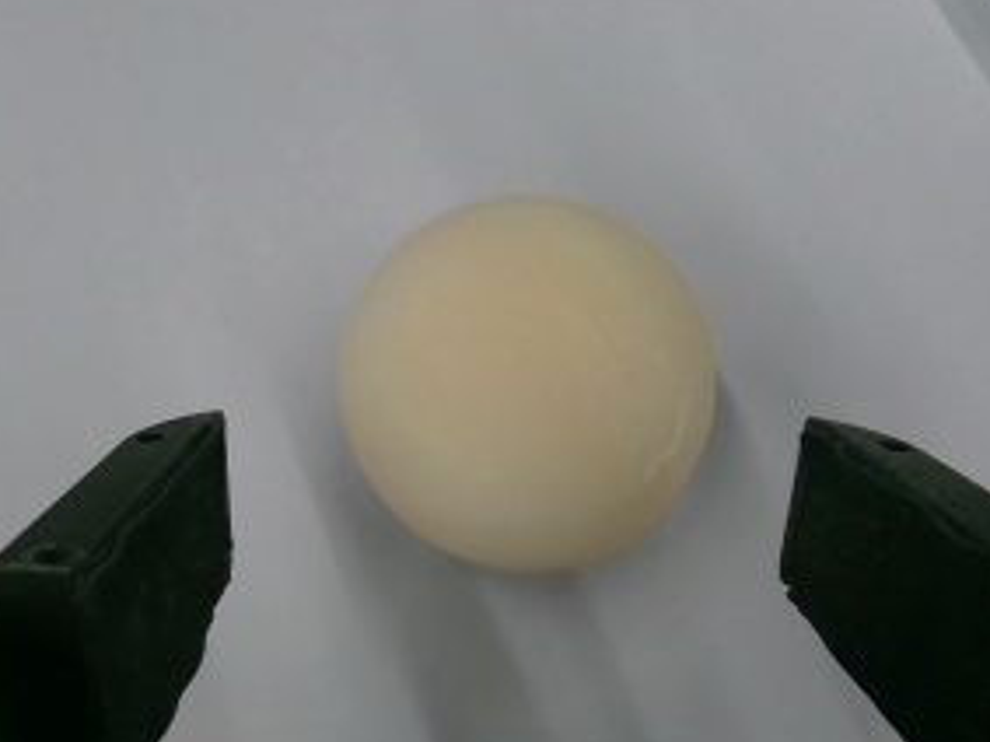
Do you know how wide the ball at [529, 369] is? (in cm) 6.3 cm
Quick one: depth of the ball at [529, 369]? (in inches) 5.0 in
